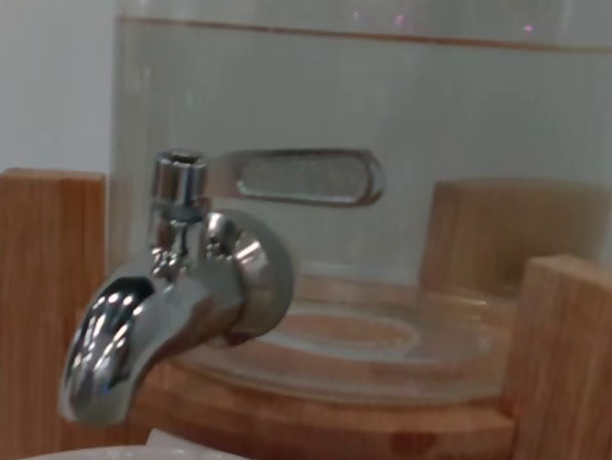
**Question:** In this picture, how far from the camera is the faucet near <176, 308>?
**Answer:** 7.1in

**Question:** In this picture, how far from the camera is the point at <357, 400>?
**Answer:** 8.3in

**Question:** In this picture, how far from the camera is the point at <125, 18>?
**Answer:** 9.0in

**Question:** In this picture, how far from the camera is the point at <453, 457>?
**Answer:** 8.1in

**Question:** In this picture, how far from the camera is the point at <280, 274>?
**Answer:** 8.0in

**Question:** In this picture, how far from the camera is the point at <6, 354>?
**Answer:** 10.3in

